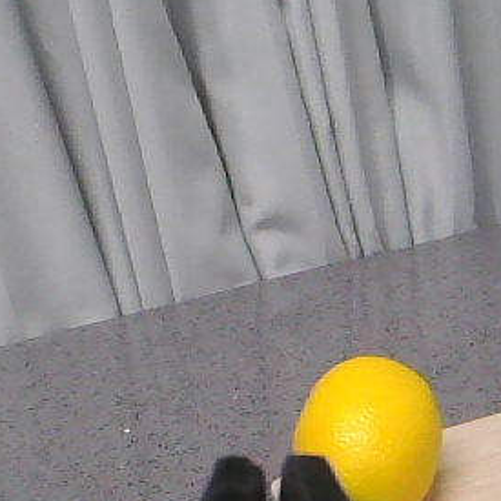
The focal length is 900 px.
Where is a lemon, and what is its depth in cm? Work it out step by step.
Pixel: (370, 418)
Edge pixels: (323, 375), (430, 488)
Apparent span = sqrt((430 - 323)^2 + (488 - 375)^2) = 156 px
True span ≈ 6.7 cm
Distance = focal length * true span / apparent span = 900 * 6.7 / 156 = 38.7 cm
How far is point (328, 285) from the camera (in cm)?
74.2
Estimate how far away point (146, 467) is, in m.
0.525
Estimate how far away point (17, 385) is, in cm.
66.2
